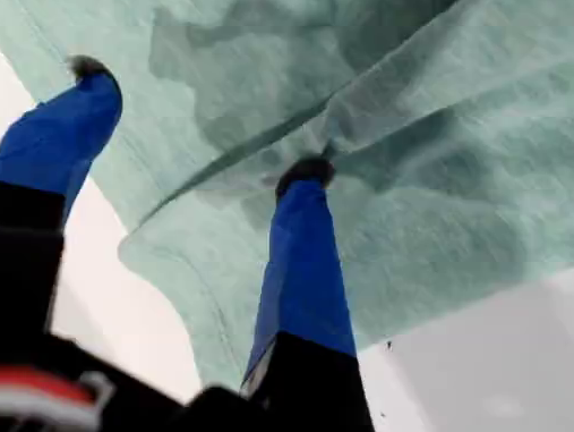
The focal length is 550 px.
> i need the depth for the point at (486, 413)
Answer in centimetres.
20.4 centimetres
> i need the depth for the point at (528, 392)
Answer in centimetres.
19.2 centimetres
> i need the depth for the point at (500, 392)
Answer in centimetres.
19.7 centimetres
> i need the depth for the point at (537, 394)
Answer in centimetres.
19.0 centimetres
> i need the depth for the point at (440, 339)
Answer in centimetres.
20.1 centimetres
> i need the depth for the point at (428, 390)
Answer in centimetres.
21.4 centimetres
